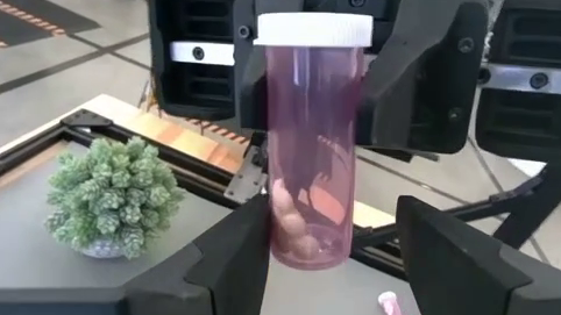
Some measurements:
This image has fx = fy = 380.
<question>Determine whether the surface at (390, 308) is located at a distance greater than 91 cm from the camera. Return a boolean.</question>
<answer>false</answer>
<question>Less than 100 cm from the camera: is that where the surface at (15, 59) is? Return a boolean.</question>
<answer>false</answer>
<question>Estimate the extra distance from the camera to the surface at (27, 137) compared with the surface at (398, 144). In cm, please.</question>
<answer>48.1</answer>
